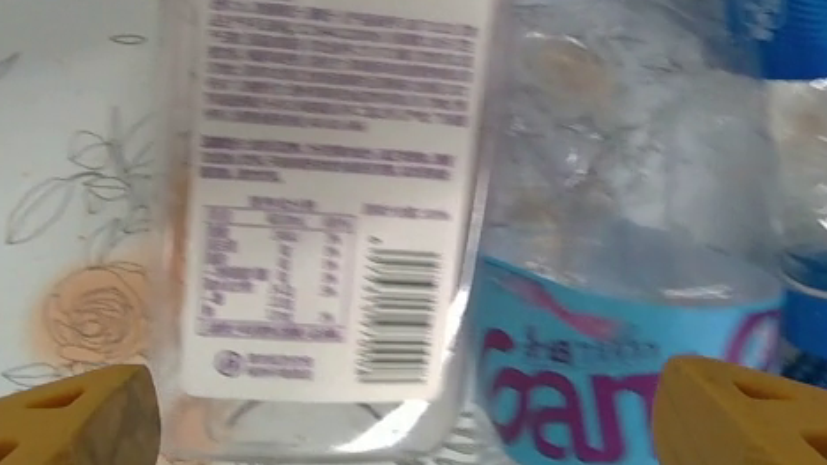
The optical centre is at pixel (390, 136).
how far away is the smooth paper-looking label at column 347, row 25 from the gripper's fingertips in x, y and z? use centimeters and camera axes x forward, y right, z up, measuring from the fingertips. (3.1, -1.0, 5.5)
